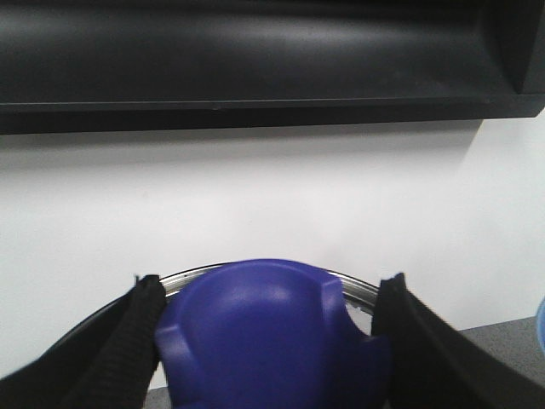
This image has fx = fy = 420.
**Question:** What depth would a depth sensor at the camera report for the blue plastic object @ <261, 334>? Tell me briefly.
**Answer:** Measured from the camera, the blue plastic object @ <261, 334> is 0.114m away.

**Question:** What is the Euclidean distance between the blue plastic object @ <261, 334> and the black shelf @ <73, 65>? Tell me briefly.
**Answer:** Going straight from the blue plastic object @ <261, 334> to the black shelf @ <73, 65> covers 0.261m.

